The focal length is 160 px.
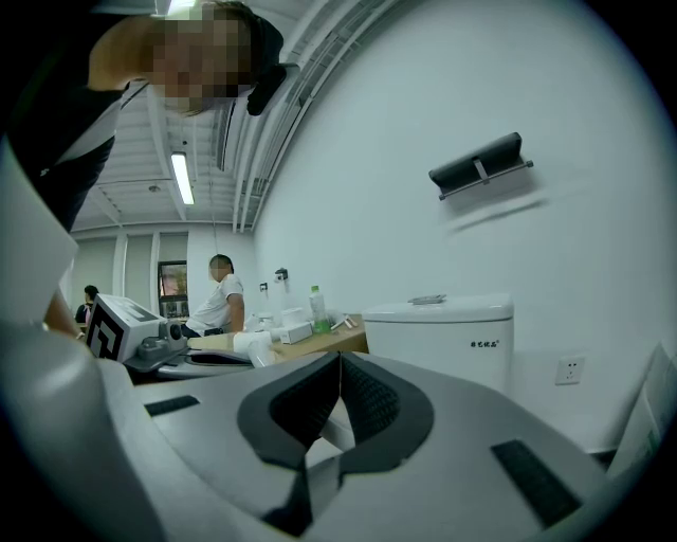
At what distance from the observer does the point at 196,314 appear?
100.6cm

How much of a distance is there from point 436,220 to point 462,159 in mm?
211

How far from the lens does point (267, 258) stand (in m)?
2.45

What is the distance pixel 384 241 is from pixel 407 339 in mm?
440

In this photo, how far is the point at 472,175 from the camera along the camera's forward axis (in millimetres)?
355

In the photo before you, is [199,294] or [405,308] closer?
[405,308]

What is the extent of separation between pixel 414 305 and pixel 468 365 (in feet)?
0.57

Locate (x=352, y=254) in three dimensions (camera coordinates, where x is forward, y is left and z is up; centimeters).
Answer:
(82.8, -6.9, 8.8)

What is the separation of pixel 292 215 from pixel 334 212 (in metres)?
0.73

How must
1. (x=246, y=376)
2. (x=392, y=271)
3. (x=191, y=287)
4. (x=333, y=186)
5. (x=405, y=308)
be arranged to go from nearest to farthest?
(x=246, y=376)
(x=405, y=308)
(x=392, y=271)
(x=333, y=186)
(x=191, y=287)

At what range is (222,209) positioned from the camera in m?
2.91

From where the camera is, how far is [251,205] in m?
2.75

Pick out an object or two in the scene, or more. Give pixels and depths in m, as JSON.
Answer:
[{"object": "tank", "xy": [445, 332], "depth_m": 0.253}]

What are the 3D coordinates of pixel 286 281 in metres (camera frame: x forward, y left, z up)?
(1.741, 0.604, -0.109)

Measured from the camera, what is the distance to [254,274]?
11.135 ft

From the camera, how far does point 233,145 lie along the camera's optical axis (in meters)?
1.43

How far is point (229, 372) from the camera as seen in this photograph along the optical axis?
0.346 feet

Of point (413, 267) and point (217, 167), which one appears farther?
point (217, 167)
